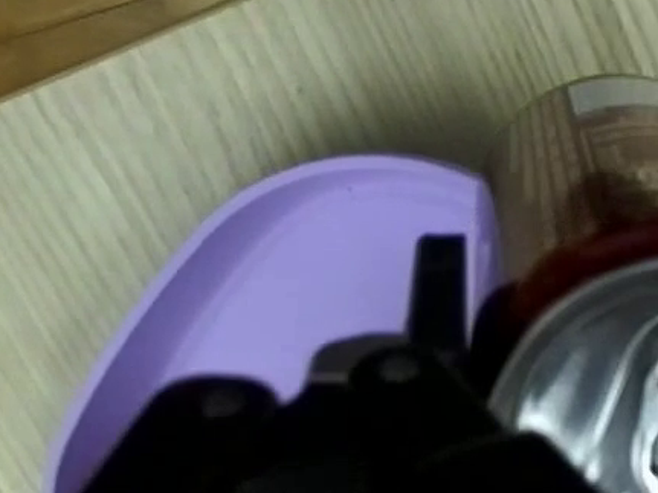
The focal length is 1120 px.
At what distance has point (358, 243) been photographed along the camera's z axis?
11.87 inches

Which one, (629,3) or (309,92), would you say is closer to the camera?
(629,3)

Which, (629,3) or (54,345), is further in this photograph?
(54,345)

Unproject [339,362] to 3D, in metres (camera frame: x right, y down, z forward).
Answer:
(0.001, 0.013, 0.131)

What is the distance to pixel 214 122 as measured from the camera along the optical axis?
304 millimetres

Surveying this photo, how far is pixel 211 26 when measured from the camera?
0.963ft

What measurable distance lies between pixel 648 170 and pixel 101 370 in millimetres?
192

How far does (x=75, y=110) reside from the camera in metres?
0.311

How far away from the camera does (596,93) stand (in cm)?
20.1

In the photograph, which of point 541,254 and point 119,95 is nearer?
point 541,254

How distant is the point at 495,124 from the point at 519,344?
15.6 centimetres

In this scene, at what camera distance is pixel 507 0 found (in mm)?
275

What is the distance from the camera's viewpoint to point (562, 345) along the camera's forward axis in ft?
0.454

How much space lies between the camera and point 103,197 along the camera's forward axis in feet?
1.048

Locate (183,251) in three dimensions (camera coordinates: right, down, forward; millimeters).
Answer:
(-37, 1, 296)

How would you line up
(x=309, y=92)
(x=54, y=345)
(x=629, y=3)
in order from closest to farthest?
(x=629, y=3), (x=309, y=92), (x=54, y=345)

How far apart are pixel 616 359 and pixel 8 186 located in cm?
22.6

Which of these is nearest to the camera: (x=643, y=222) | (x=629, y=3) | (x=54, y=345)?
(x=643, y=222)

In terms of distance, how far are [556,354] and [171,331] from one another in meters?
0.195

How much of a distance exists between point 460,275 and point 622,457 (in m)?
0.031

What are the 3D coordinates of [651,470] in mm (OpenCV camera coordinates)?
(41, 29, 142)

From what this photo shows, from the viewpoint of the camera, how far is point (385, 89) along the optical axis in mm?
290

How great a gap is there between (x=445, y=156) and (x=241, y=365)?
0.283 ft
